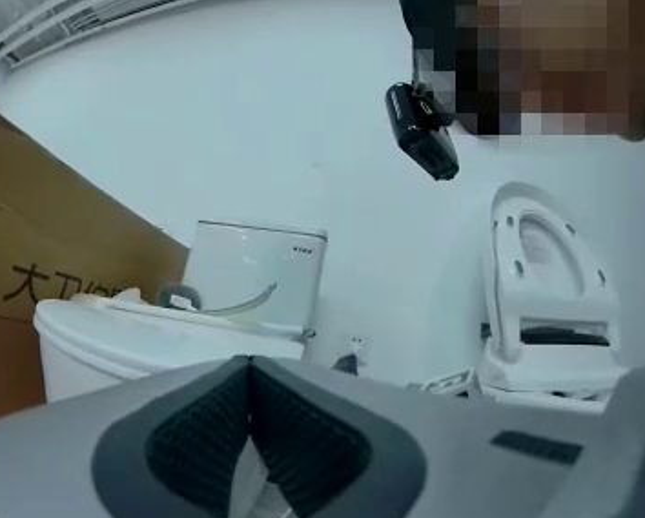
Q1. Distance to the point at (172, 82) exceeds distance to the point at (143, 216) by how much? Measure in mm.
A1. 203

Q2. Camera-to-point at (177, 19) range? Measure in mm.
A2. 1316

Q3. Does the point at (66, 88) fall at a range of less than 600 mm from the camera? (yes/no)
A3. no

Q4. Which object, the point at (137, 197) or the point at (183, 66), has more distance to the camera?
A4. point at (183, 66)

